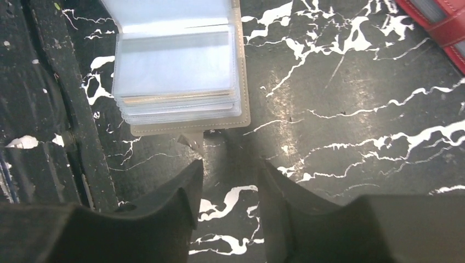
left or right of the gripper, the grey card holder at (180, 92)?
A: right
B: left
Answer:
B
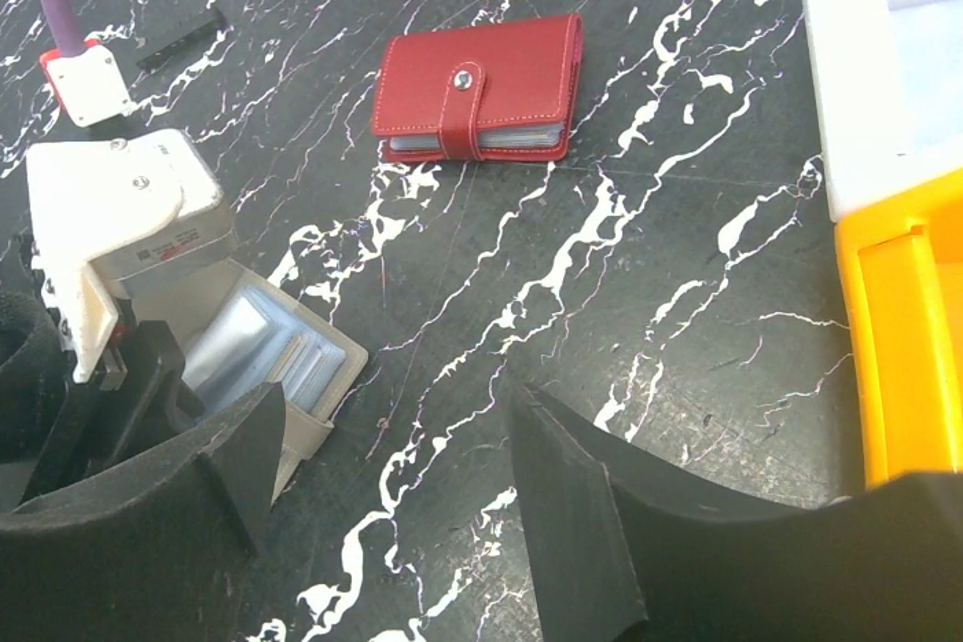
left or right of the gripper, the orange bin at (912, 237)?
A: left
B: right
Answer:
B
